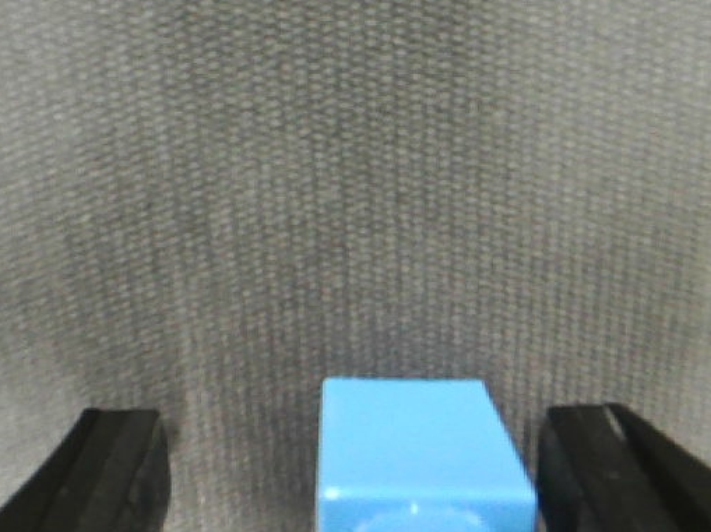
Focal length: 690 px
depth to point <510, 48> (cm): 11.7
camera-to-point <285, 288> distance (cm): 12.8
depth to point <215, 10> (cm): 11.4
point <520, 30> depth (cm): 11.6
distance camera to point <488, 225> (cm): 12.6
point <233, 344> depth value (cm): 13.1
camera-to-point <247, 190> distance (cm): 12.3
